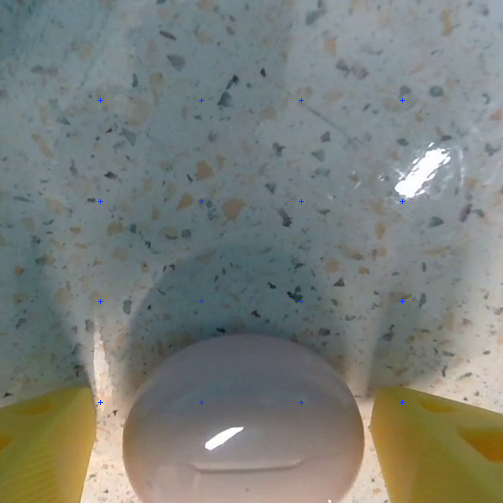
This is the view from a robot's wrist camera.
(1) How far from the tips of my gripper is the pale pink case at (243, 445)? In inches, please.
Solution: 0.8in.
